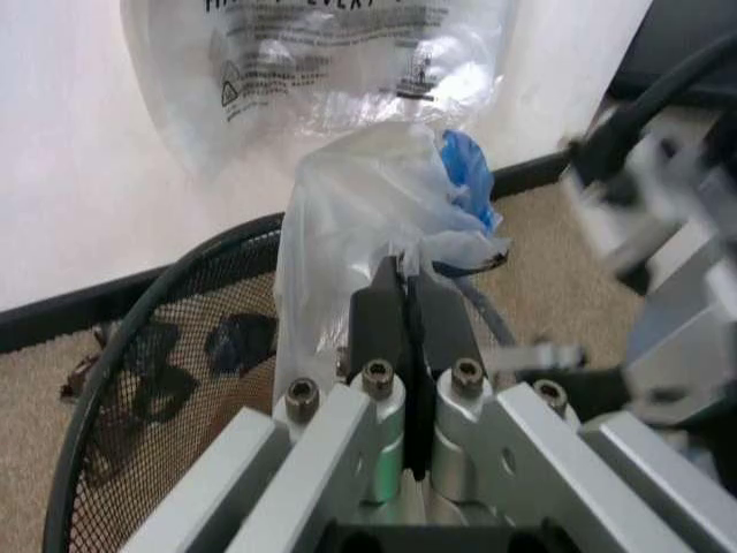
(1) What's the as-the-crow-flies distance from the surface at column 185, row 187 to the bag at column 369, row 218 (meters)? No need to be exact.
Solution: 0.33 meters
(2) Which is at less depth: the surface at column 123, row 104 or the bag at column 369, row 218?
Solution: the bag at column 369, row 218
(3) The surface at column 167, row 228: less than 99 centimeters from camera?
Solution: yes
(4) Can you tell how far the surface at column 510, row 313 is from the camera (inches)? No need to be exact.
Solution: 22 inches
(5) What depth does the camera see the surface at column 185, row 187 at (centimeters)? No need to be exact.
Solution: 41 centimeters
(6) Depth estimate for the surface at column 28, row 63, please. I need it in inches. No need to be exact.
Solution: 12 inches
